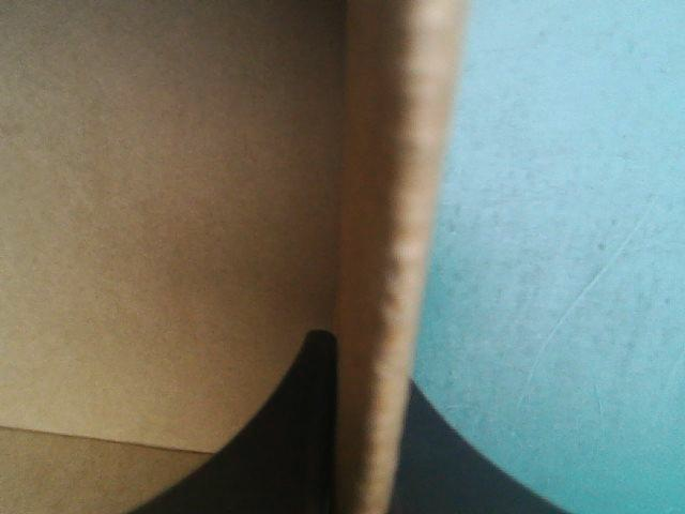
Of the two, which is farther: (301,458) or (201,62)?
(201,62)

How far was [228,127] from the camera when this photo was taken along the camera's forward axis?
17.9 cm

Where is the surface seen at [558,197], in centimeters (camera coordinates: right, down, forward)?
(7.8, -1.2, 19.1)

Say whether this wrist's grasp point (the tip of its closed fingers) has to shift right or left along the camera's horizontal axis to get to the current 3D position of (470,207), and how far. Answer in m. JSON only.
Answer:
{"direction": "right", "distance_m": 0.045}

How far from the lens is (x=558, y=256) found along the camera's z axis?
0.19m

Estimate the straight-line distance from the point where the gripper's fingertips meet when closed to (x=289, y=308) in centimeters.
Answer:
6.5

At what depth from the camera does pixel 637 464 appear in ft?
0.65

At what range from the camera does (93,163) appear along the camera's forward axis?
0.18 m

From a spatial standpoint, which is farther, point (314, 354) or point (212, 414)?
point (212, 414)

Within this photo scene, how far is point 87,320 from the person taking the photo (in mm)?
185

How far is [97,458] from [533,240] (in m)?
0.17

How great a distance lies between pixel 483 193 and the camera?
0.19m

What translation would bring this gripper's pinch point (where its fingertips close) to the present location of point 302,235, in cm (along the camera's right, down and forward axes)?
(-1.5, -3.1, 6.0)

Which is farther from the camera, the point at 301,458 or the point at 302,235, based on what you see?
the point at 302,235

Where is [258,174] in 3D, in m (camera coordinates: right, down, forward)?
(-0.028, -0.020, 0.180)

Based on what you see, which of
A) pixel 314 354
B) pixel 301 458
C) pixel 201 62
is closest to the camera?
pixel 301 458

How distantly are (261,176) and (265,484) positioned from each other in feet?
0.41

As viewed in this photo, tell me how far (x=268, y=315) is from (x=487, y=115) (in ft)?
0.34

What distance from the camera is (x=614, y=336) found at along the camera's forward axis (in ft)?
0.64

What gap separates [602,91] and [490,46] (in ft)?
0.14

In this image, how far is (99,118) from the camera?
0.18 metres

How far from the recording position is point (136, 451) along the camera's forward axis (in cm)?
18.8

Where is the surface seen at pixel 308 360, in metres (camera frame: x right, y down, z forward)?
(-0.006, 0.025, 0.102)

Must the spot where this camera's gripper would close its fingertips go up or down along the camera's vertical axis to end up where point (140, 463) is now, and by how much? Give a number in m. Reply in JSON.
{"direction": "down", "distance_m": 0.049}

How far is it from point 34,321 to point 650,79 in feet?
0.76

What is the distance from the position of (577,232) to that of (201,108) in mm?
139

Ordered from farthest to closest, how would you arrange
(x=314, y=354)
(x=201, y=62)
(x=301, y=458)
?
(x=201, y=62) > (x=314, y=354) > (x=301, y=458)
